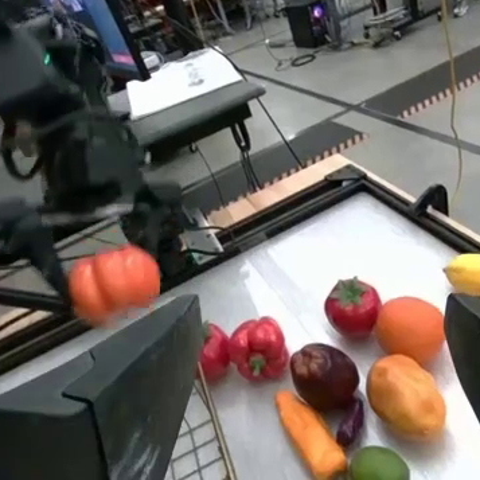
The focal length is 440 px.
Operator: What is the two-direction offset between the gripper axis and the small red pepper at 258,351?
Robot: 4.3 centimeters left / 24.9 centimeters down
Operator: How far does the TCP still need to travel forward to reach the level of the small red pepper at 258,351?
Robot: 34.5 centimeters
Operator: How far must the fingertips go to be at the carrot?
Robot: 35.9 centimeters
